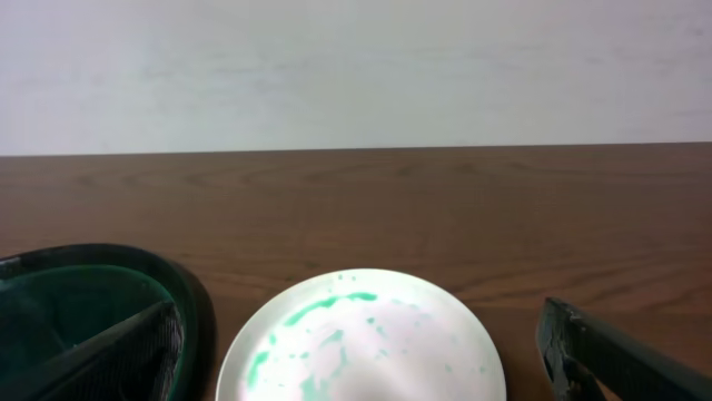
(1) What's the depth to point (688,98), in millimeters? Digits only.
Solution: 534
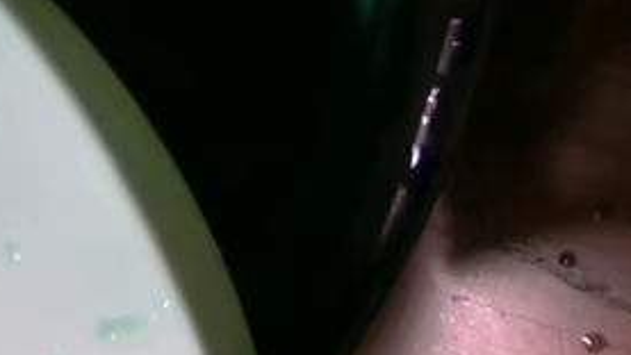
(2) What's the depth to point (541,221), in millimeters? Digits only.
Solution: 98
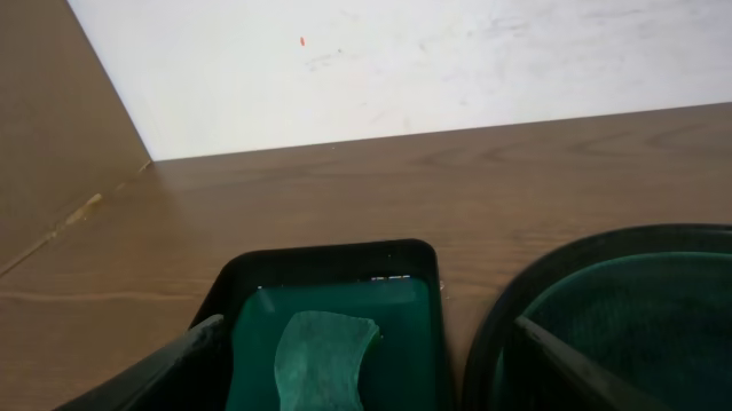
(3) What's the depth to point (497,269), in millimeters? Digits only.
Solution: 329
